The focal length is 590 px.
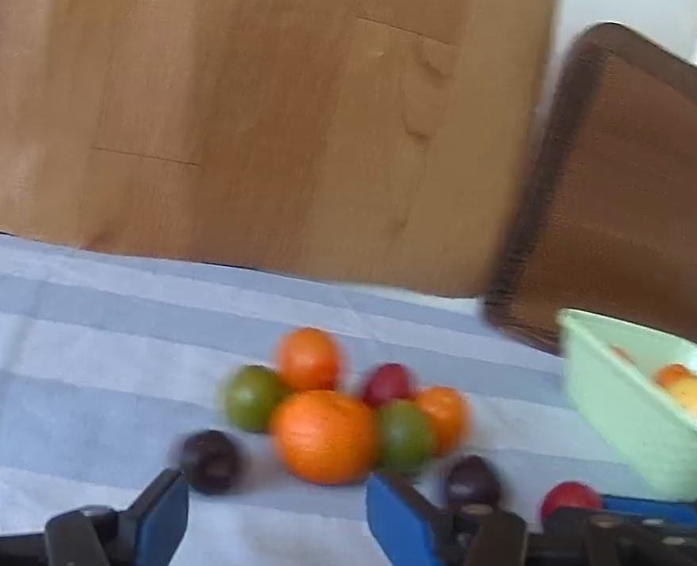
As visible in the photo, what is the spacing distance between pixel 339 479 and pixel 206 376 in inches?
3.74

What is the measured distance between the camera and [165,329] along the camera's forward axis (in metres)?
0.319

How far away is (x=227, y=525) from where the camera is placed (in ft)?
0.625

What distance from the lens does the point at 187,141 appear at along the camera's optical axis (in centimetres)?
44.4

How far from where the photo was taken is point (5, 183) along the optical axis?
410 mm

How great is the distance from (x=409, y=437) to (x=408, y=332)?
0.200 m

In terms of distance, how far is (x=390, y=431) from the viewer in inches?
9.66

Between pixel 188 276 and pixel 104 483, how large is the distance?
0.250 meters

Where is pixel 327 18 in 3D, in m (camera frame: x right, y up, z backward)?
(-0.013, 0.209, -0.437)

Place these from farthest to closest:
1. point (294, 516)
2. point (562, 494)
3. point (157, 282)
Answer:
1. point (157, 282)
2. point (562, 494)
3. point (294, 516)

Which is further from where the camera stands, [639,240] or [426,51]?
[639,240]

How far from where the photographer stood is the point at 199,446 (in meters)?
0.200

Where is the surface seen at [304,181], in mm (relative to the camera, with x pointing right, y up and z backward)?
(-35, 83, -482)

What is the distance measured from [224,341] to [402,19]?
0.299 metres

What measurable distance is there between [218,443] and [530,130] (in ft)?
1.376

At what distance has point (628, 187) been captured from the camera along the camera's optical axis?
1.768ft

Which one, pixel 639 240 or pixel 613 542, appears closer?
pixel 613 542

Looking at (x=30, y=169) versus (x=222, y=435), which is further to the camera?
(x=30, y=169)

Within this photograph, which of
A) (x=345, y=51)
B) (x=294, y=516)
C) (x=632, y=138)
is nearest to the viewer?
(x=294, y=516)

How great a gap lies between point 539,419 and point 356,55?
30.5 centimetres

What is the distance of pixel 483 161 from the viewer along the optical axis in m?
0.510

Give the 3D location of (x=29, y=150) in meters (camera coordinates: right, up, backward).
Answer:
(-0.246, 0.110, -0.411)

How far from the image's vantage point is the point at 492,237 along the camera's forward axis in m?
0.542
